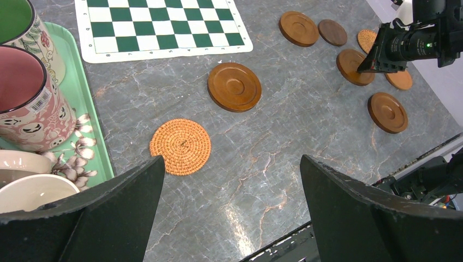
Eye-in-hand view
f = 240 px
the tan wooden coaster at (367, 35) → the dark wooden coaster at (233, 84) length - 48 cm
width of the dark wooden coaster at (233, 84) in scene - 11 cm
lens-to-tan wooden coaster at (367, 35) distance - 69 cm
the dark wooden coaster at (233, 84) observed depth - 47 cm
